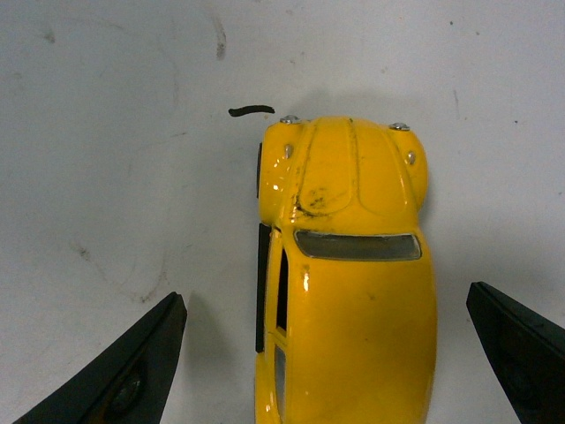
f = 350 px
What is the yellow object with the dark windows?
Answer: It is a toy car.
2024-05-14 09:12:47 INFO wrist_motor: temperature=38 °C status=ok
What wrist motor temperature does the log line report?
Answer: The log line reports a wrist motor temperature of 38 °C.
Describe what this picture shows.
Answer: A yellow toy car sits on a scuffed, pale grey surface, with a dark gripper finger on either side of it.
Which is more close to camera, the spot at (322, 262) or the spot at (99, 244)?
Answer: The spot at (322, 262).
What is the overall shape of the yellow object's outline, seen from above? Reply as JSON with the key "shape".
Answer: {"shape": "elongated with rounded corners"}
What's the depth to the spot at (64, 24)?
Answer: About 111 mm.
